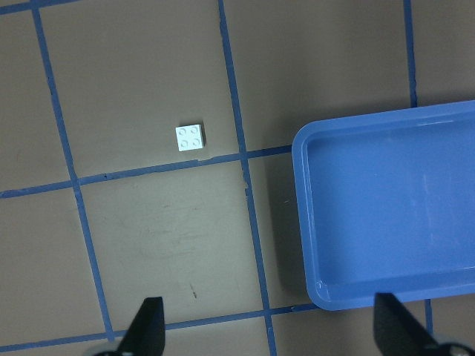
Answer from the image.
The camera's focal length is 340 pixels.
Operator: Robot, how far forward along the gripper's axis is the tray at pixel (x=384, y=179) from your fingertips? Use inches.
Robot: 13.0 inches.
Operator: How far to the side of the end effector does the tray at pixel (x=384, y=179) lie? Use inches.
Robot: Right: 7.4 inches.
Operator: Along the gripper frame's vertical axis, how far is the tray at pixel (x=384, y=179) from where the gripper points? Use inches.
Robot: Up: 0.8 inches.
